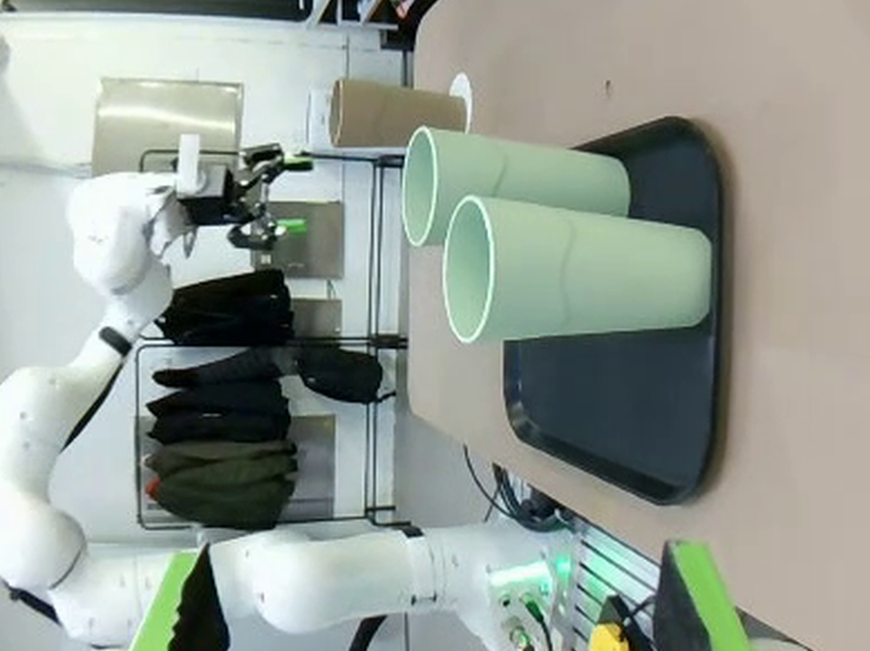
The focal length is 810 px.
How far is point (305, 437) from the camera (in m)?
4.434
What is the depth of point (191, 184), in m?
0.992
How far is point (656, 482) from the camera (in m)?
0.554
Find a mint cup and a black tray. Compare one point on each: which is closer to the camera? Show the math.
Mint cup: pixel (531, 269), depth ≈ 44.4 cm
Black tray: pixel (620, 403), depth ≈ 61.4 cm
Compare the depths: 44.4 < 61.4
Closer: mint cup
